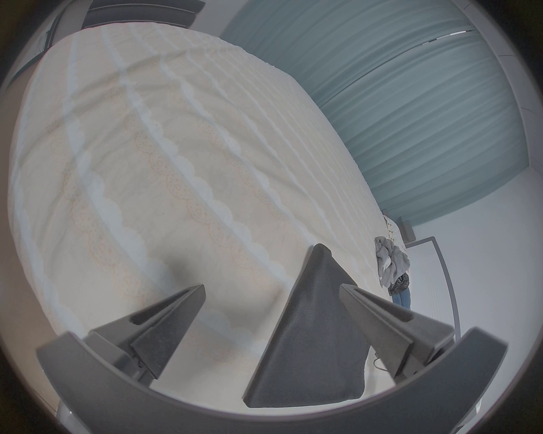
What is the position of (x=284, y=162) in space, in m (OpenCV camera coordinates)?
(0.024, -0.097, 0.248)

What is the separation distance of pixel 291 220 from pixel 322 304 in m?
0.12

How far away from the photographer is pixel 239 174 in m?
0.17

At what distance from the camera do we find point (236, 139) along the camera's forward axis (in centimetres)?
18.8

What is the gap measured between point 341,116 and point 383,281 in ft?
4.63

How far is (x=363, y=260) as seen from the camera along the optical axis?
1.218 feet

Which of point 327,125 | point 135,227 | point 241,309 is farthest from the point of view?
point 327,125

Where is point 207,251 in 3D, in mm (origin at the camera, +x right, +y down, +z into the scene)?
(-53, 28, 116)

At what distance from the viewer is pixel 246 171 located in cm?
18.0

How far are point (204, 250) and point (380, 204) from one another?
1920mm

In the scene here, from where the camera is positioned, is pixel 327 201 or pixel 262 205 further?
pixel 327 201

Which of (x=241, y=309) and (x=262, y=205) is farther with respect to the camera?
(x=262, y=205)

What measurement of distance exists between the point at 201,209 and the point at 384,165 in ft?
5.53

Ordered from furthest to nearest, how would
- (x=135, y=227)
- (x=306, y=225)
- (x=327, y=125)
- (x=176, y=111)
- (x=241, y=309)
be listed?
(x=327, y=125)
(x=306, y=225)
(x=176, y=111)
(x=241, y=309)
(x=135, y=227)

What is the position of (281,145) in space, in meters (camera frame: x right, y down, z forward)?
(0.022, -0.142, 0.268)

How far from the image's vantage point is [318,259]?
0.619ft

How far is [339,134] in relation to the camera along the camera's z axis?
124.2 cm

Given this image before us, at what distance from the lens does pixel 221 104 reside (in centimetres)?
19.0

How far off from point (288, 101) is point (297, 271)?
1.773 ft

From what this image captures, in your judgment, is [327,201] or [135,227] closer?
[135,227]

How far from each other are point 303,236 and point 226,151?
156 mm

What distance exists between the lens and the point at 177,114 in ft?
0.44

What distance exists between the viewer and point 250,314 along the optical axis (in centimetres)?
11.7
